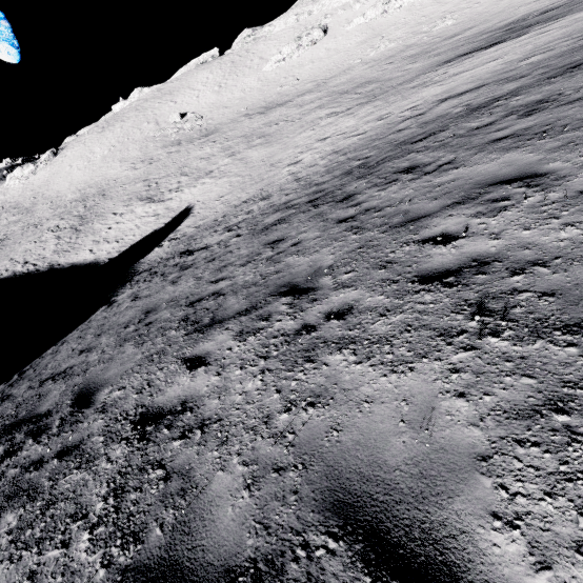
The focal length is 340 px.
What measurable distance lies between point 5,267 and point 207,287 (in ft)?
124

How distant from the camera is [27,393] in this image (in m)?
8.38

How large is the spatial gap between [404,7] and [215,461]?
6814 centimetres

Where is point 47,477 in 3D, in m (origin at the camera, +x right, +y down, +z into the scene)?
(-3.05, 2.34, 4.38)

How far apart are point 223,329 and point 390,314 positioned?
9.67 ft

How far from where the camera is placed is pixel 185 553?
8.44 ft

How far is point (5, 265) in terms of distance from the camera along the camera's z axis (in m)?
36.2

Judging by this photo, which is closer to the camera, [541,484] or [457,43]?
[541,484]

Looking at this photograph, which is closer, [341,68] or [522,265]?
[522,265]

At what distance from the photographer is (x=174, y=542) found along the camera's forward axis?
8.85 ft

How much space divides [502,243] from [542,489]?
319cm

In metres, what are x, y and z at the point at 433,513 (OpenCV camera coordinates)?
(0.88, 1.37, 2.02)

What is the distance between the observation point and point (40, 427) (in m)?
5.83

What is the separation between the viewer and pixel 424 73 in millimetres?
25501

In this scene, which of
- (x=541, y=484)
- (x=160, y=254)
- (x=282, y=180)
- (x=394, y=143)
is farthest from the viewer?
(x=160, y=254)

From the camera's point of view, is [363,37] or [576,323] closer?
[576,323]

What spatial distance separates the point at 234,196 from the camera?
2593cm

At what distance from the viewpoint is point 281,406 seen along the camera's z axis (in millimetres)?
3492

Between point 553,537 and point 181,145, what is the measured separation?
5820cm

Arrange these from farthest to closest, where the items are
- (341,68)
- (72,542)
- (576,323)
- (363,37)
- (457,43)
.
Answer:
1. (363,37)
2. (341,68)
3. (457,43)
4. (72,542)
5. (576,323)

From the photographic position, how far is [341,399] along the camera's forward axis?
3.18 metres

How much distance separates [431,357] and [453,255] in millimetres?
1996

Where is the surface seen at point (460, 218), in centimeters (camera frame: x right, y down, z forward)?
(268, -116, 520)
